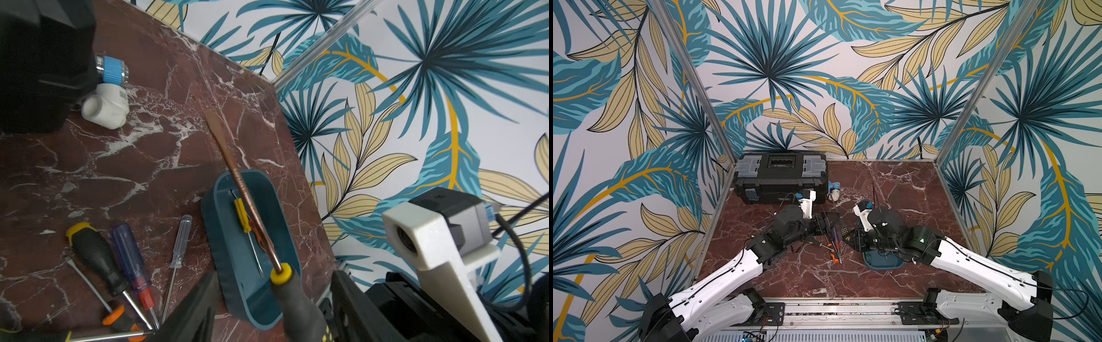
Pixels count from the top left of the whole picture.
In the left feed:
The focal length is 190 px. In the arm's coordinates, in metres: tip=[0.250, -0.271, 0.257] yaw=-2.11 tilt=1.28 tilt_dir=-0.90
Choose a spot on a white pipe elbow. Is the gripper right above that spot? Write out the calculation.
White pipe elbow: at (105, 108)
Where the gripper would land: (111, 304)
Error right in the picture ~ -0.105 m
Error up in the picture ~ 0.196 m
Picture right, in the arm's axes = (cos(yaw), sin(yaw)) = (cos(-2.11), sin(-2.11)) = (-0.513, -0.858)
Picture up, in the arm's axes = (-sin(yaw), cos(yaw)) = (0.858, -0.513)
Move = error right * picture right + error up * picture up = -0.105 * (-0.513, -0.858) + 0.196 * (0.858, -0.513) = (0.222, -0.010) m
Goal = tip + move = (0.250, -0.271) + (0.222, -0.010) = (0.472, -0.281) m
Distance to move = sqrt(0.222**2 + (-0.010)**2) = 0.222 m
Lined up (within 0.02 m)? 0.222 >= 0.02, so no
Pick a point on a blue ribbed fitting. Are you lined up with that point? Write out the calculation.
Blue ribbed fitting: at (114, 70)
Where the gripper would land: (111, 304)
Error right in the picture ~ -0.124 m
Error up in the picture ~ 0.266 m
Picture right, in the arm's axes = (cos(yaw), sin(yaw)) = (cos(-2.11), sin(-2.11)) = (-0.513, -0.858)
Picture up, in the arm's axes = (-sin(yaw), cos(yaw)) = (0.858, -0.513)
Move = error right * picture right + error up * picture up = -0.124 * (-0.513, -0.858) + 0.266 * (0.858, -0.513) = (0.292, -0.030) m
Goal = tip + move = (0.250, -0.271) + (0.292, -0.030) = (0.542, -0.301) m
Distance to move = sqrt(0.292**2 + (-0.030)**2) = 0.294 m
Lined up (within 0.02 m)? 0.294 >= 0.02, so no
